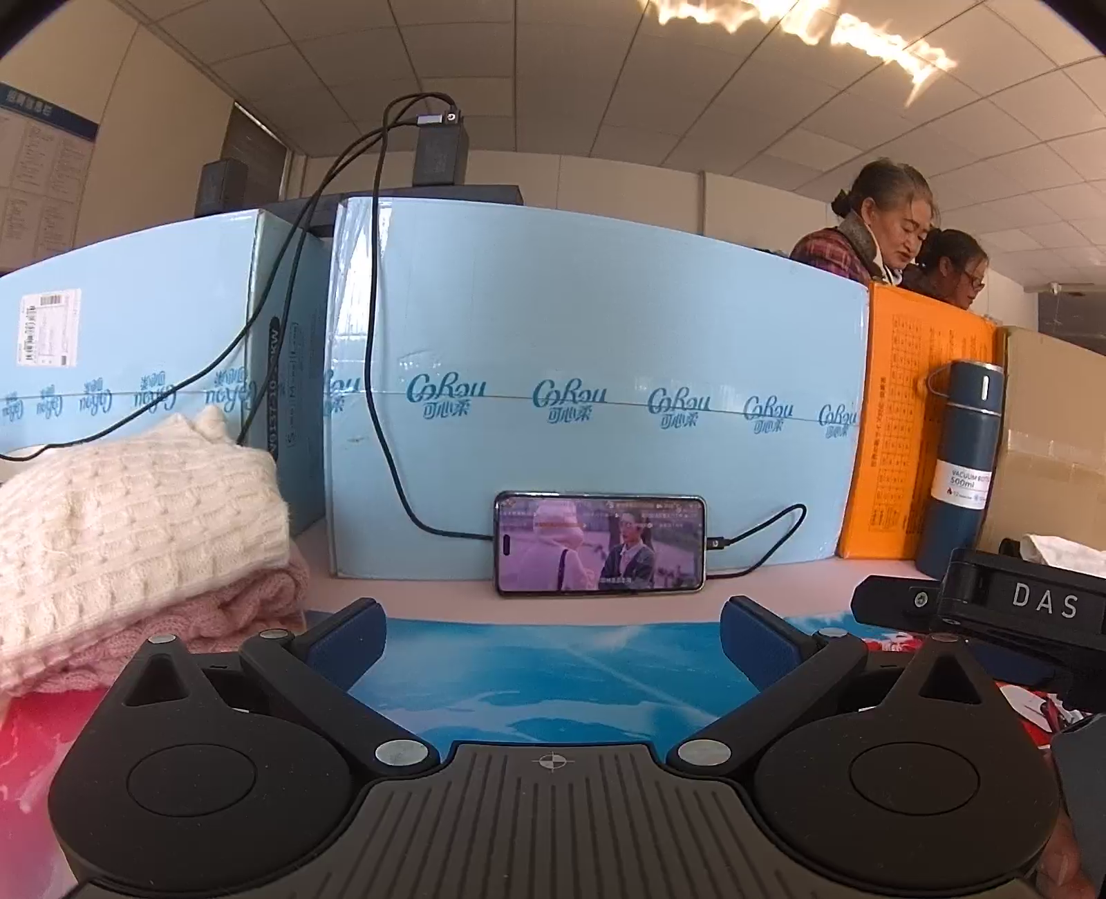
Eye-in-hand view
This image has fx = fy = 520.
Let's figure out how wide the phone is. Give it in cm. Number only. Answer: 7.3
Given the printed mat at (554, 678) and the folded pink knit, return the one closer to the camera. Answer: folded pink knit
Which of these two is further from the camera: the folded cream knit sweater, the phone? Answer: phone
